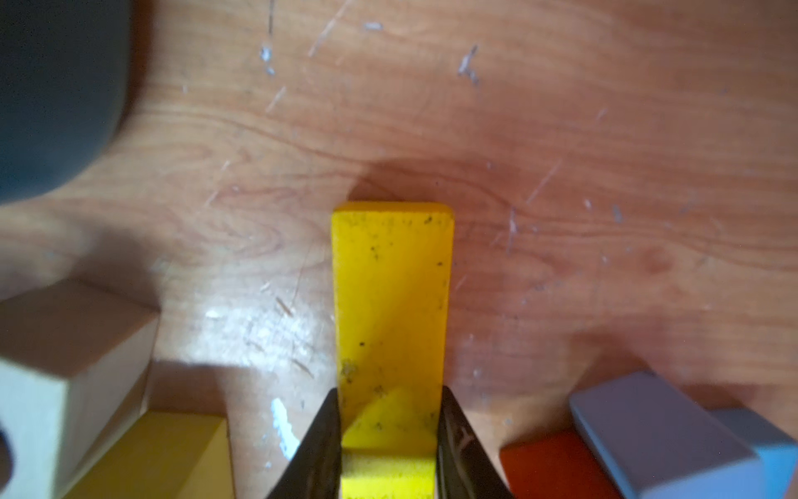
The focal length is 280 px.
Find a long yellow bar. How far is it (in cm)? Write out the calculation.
Position in the image: (392, 240)
Edge pixels: (337, 350), (444, 350)
Size in pixels = 444 - 337 = 107 px
True size ~ 2.8 cm
Depth = focal length * true size / size in pixels = 280 * 2.8 / 107 = 7.3 cm
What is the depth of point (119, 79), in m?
0.067
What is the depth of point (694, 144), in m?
0.079
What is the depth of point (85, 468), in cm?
8.2
